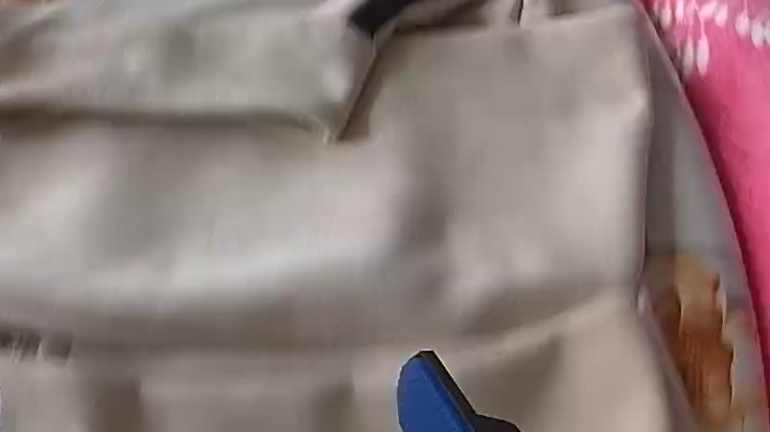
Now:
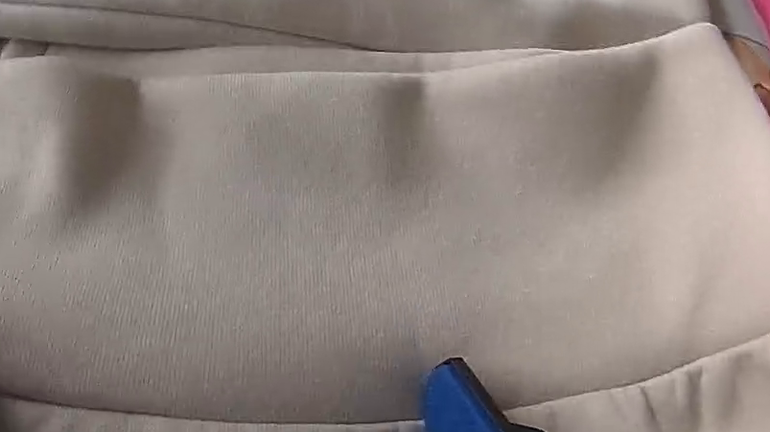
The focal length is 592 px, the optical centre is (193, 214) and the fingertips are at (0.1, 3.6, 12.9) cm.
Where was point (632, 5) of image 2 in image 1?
[556, 275]
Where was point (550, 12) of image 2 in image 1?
[472, 304]
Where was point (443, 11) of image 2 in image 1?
[374, 321]
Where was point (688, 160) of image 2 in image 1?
out of view
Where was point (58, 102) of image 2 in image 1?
[81, 408]
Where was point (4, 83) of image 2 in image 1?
[42, 388]
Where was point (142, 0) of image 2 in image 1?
[141, 319]
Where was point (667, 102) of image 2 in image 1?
[566, 383]
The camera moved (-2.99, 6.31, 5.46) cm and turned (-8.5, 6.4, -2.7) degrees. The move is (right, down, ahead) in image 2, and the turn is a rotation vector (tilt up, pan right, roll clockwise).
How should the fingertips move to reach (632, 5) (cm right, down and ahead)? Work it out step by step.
In image 1: (556, 275)
Lens distortion: too large to triangulate
Depth ≈ 13.8 cm
Right of the camera ≈ 13.7 cm
Down from the camera ≈ -6.5 cm
Offset = (right, down, depth) - fingertips = (13.7, -6.5, 13.8) - (0.1, 3.6, 12.9) = (13.6, -10.1, 0.9) cm
If I closed now, would that point be between the fingertips? no
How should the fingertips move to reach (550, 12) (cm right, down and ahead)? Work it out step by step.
In image 1: (472, 304)
Lens distortion: too large to triangulate
Depth ≈ 13.6 cm
Right of the camera ≈ 10.0 cm
Down from the camera ≈ -5.6 cm
Offset = (right, down, depth) - fingertips = (10.0, -5.6, 13.6) - (0.1, 3.6, 12.9) = (9.9, -9.2, 0.7) cm
If I closed now, would that point be between the fingertips? no
